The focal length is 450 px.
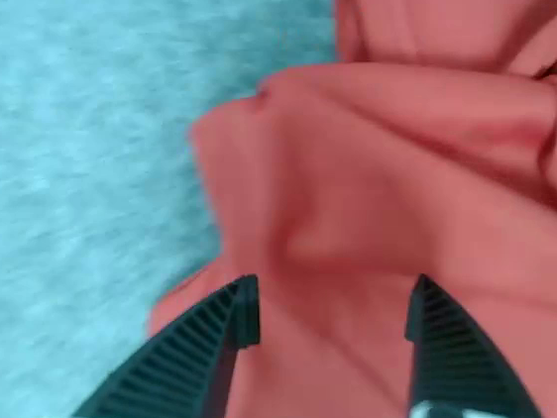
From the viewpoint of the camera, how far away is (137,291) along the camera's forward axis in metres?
0.168

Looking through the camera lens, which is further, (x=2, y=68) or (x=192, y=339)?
(x=2, y=68)

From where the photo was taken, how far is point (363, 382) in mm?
150

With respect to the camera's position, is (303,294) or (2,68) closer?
(303,294)

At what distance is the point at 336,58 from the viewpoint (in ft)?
0.545

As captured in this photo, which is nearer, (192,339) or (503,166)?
(192,339)

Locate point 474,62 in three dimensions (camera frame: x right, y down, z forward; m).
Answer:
(0.059, -0.044, 0.135)

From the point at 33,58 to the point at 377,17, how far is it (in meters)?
0.128

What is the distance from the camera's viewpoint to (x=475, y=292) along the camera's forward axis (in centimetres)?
13.5

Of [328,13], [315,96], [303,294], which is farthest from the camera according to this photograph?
[328,13]

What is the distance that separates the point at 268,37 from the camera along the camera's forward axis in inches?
6.59

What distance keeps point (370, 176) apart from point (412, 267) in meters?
0.032

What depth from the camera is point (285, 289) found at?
13.9cm

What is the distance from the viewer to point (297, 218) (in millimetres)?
132

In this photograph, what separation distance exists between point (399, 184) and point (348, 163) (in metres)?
0.016

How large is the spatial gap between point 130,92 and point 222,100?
0.035 meters

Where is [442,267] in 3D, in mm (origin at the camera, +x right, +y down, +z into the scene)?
(49, 18, 133)

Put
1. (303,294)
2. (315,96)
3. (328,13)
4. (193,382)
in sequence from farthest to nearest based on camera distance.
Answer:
1. (328,13)
2. (303,294)
3. (315,96)
4. (193,382)

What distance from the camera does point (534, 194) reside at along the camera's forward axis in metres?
0.129

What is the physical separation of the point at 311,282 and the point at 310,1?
0.104 metres

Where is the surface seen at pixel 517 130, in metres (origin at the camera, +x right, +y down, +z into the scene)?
(0.066, -0.022, 0.122)

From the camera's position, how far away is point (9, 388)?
17.0 cm

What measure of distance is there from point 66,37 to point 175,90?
0.152 ft
